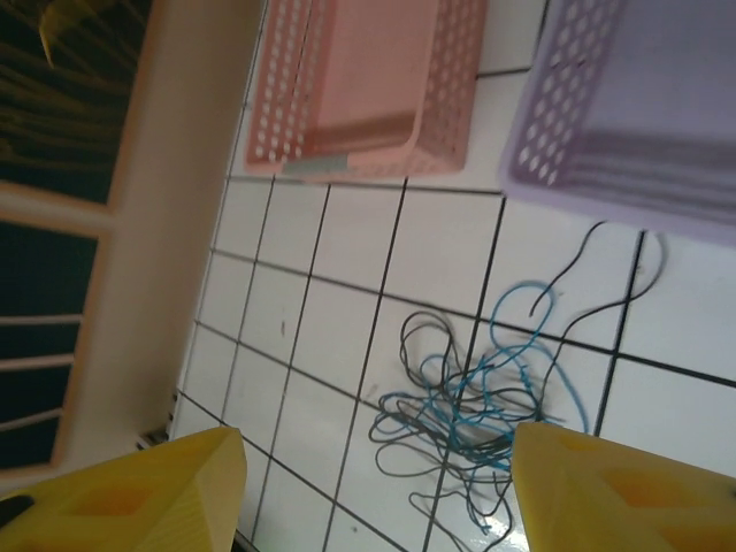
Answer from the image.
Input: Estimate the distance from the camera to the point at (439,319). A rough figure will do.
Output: The point at (439,319) sits about 376mm away.
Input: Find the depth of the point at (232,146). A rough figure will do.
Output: Maybe 626mm.
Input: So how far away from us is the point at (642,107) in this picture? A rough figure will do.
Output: The camera is 296mm from the point at (642,107).
